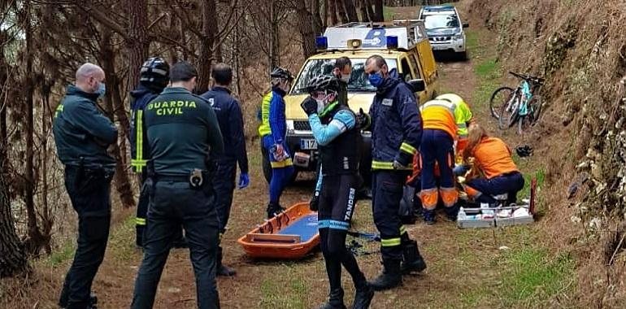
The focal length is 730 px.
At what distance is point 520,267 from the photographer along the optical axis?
699cm

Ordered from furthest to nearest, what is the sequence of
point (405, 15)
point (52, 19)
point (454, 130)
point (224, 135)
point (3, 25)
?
point (405, 15), point (52, 19), point (3, 25), point (454, 130), point (224, 135)

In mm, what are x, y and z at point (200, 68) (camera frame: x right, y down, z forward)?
(-2005, -1527, 13031)

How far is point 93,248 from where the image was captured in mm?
5949

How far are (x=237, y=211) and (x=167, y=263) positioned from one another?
9.45 feet

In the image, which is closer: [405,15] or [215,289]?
[215,289]

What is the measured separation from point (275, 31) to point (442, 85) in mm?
5570

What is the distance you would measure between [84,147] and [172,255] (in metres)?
2.64

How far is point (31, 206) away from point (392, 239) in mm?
11079

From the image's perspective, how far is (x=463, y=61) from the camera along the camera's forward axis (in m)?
26.9

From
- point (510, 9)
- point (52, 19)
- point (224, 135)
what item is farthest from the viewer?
point (510, 9)

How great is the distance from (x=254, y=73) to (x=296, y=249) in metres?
25.2

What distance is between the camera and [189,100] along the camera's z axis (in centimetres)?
538

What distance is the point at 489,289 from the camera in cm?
662

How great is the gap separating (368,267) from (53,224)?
1204cm

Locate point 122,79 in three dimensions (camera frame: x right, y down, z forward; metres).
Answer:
(-4.66, -1.84, 17.88)

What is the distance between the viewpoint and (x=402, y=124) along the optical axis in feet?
21.6

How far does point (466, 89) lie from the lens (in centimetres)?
2114

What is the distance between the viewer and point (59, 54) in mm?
15148

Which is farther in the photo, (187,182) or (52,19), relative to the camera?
(52,19)

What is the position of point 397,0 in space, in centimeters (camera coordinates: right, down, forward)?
(786, -1438, 6831)

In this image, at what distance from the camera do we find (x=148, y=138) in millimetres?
5457

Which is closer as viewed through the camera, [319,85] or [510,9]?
[319,85]
